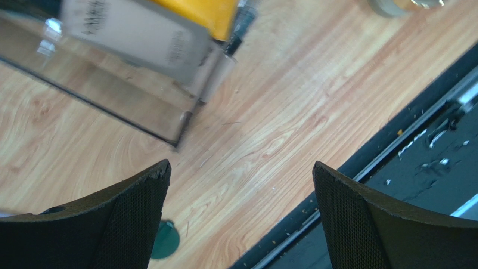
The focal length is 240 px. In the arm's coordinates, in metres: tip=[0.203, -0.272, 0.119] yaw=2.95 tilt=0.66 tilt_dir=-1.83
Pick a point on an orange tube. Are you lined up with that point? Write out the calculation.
Orange tube: pixel (196, 14)
Where the gripper would land if lowered vertically: (236, 132)
Error right in the picture: about -0.026 m
Error up in the picture: about 0.089 m
Picture right, in the arm's axes = (cos(yaw), sin(yaw)) = (cos(2.95), sin(2.95)) = (-0.982, 0.190)
Picture up, in the arm's axes = (-sin(yaw), cos(yaw)) = (-0.190, -0.982)
Move = error right * picture right + error up * picture up = -0.026 * (-0.982, 0.190) + 0.089 * (-0.190, -0.982) = (0.009, -0.092) m
Target = tip + move = (0.203, -0.272) + (0.009, -0.092) = (0.212, -0.364) m
Length of the move = sqrt(0.009^2 + (-0.092)^2) = 0.092 m
Lined up (within 0.02 m)? 0.092 >= 0.02, so no
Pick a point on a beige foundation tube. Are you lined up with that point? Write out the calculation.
Beige foundation tube: pixel (134, 33)
Where the gripper would land if lowered vertically: (236, 132)
Error right in the picture: about -0.056 m
Error up in the picture: about 0.076 m
Picture right, in the arm's axes = (cos(yaw), sin(yaw)) = (cos(2.95), sin(2.95)) = (-0.982, 0.190)
Picture up, in the arm's axes = (-sin(yaw), cos(yaw)) = (-0.190, -0.982)
Move = error right * picture right + error up * picture up = -0.056 * (-0.982, 0.190) + 0.076 * (-0.190, -0.982) = (0.041, -0.085) m
Target = tip + move = (0.203, -0.272) + (0.041, -0.085) = (0.244, -0.357) m
Length of the move = sqrt(0.041^2 + (-0.085)^2) = 0.094 m
Lined up (within 0.02 m)? 0.094 >= 0.02, so no
